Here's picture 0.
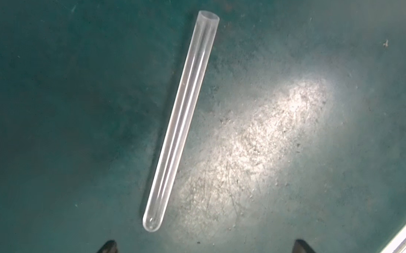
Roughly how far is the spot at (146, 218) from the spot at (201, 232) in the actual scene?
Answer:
It comes to 4.5 centimeters.
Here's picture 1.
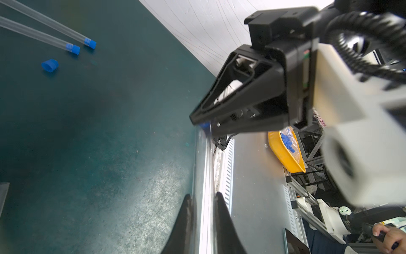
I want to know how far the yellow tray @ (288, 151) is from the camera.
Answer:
Depth: 67.4 centimeters.
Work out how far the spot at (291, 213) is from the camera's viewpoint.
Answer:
58.4 centimeters from the camera.
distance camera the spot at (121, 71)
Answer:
Estimated at 35.8 centimeters.
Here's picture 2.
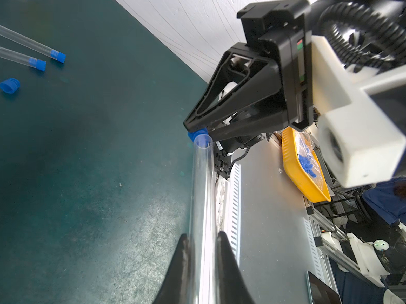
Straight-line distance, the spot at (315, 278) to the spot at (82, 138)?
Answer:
roughly 68.2 centimeters
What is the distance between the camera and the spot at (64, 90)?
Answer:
It's roughly 30.7 centimeters from the lens.
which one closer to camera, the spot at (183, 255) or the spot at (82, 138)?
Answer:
The spot at (183, 255) is closest.
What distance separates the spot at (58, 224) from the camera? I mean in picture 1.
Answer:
Maybe 18.8 centimeters.
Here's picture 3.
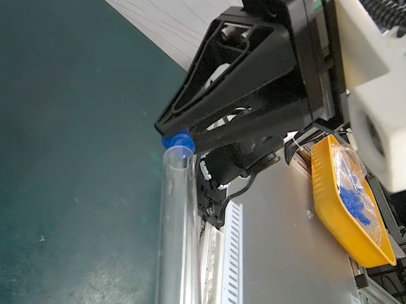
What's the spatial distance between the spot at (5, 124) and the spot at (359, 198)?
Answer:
Roughly 81.3 centimeters.
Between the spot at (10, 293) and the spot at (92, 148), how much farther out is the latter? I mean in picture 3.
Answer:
The spot at (92, 148) sits 15.2 centimeters further back.
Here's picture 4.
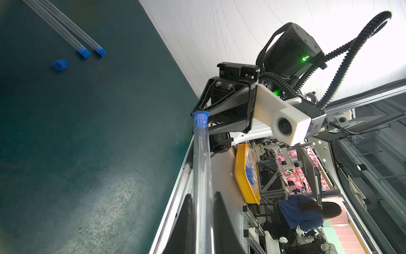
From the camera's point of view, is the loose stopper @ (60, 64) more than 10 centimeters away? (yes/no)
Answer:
yes
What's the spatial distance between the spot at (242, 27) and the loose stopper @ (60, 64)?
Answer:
61.9 centimeters or so.
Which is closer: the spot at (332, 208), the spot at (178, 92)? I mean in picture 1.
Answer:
That's the spot at (178, 92).
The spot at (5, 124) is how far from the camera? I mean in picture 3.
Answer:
Close to 32.4 centimeters.
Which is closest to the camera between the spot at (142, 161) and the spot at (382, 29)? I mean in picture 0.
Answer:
Should be the spot at (142, 161).
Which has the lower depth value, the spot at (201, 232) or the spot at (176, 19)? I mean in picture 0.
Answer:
It looks like the spot at (176, 19) is nearer.
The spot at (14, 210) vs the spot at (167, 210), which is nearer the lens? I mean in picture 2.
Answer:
I'd say the spot at (14, 210).
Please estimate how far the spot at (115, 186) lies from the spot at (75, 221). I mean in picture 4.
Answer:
Somewhere around 7.2 centimeters.
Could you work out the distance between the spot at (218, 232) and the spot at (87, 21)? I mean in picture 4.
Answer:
It's about 49.7 centimeters.
